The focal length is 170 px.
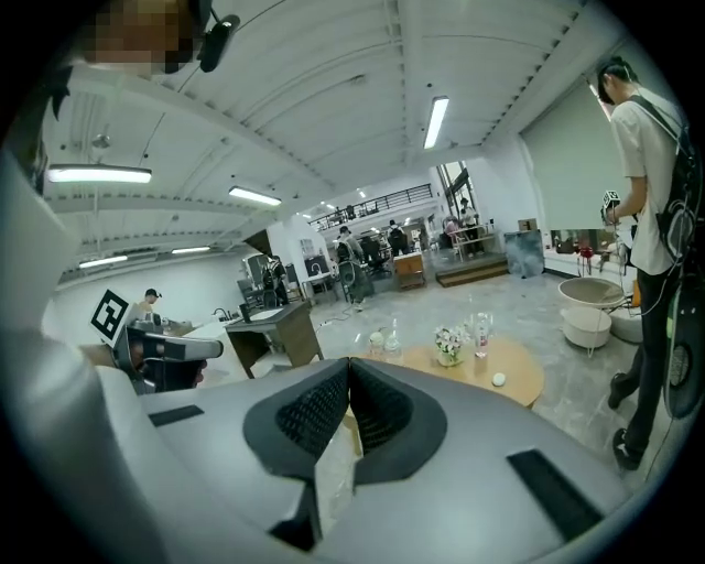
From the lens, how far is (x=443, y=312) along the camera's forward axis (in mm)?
2131

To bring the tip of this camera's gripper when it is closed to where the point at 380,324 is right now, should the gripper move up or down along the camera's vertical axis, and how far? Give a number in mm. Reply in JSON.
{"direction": "down", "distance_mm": 612}

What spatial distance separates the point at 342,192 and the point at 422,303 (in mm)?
3084

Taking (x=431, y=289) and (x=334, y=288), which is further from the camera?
(x=334, y=288)

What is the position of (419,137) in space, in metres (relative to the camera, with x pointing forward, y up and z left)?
(2.297, 2.492, -1.191)

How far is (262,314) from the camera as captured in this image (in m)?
1.562

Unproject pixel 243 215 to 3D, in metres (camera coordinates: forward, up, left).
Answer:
(3.375, 1.480, 2.506)

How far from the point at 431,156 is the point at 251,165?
11.550 ft

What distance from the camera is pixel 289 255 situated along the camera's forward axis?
4.799m

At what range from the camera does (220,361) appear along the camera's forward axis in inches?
75.84

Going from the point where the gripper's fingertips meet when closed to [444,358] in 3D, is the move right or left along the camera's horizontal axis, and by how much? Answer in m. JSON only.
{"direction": "right", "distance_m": 0.453}

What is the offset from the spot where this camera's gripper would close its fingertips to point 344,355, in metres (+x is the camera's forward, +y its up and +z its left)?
(1.722, -0.833, 0.076)

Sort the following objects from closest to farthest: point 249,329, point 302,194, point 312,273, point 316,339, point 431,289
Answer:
point 249,329 < point 316,339 < point 431,289 < point 302,194 < point 312,273

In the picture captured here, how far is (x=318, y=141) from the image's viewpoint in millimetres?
2047

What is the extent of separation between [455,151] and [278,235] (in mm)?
5103

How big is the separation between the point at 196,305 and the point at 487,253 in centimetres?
825.6

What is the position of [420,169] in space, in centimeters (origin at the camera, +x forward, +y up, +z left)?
(313.4, 241.0, -151.1)

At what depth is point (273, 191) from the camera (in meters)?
3.119

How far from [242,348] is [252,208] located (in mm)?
3449

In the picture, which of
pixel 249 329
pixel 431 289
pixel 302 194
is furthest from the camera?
pixel 302 194

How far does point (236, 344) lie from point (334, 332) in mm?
1404

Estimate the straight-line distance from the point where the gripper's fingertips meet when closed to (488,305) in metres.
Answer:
2.551

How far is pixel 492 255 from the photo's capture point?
3.230m

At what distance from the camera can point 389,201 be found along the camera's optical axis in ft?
17.972

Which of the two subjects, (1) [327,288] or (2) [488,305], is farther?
(1) [327,288]

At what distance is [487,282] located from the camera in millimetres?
2558
